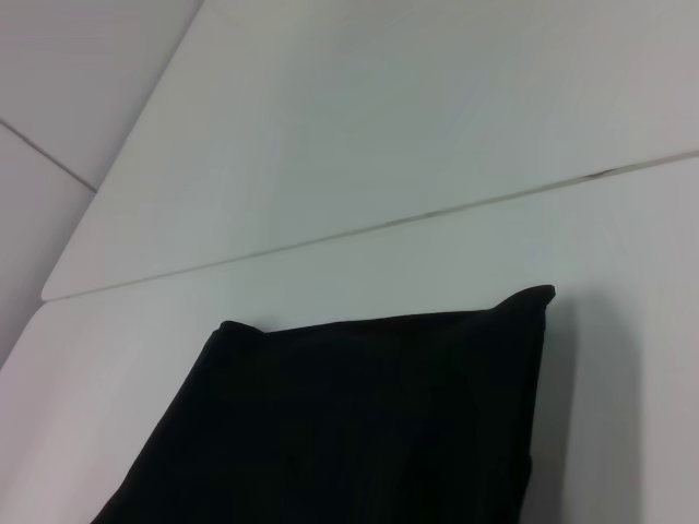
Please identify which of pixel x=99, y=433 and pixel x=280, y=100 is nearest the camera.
Pixel x=99, y=433
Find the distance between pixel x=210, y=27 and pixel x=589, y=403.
35.0 inches
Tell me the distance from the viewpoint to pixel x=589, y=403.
11.6 inches
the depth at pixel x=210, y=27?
39.7 inches
